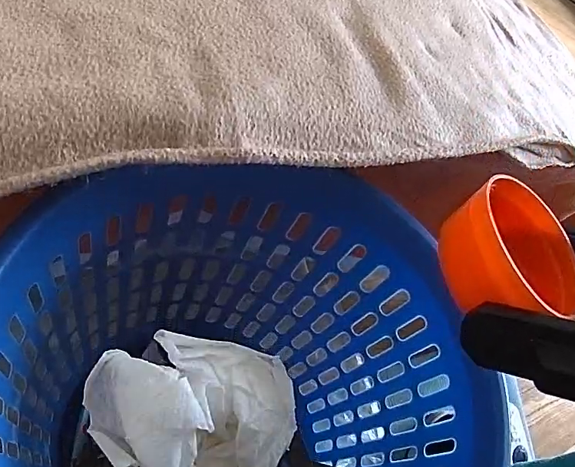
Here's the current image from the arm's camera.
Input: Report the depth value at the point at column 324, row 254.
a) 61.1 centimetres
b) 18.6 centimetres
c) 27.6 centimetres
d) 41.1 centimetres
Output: c
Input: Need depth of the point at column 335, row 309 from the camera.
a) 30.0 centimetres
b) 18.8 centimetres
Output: a
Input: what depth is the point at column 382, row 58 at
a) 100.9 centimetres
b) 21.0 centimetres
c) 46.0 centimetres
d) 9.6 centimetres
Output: b
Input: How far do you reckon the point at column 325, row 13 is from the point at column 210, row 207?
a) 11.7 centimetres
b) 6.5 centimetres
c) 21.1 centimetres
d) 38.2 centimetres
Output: a
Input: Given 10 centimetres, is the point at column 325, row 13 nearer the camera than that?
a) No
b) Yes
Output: a
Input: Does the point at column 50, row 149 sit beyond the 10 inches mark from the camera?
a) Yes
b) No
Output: b
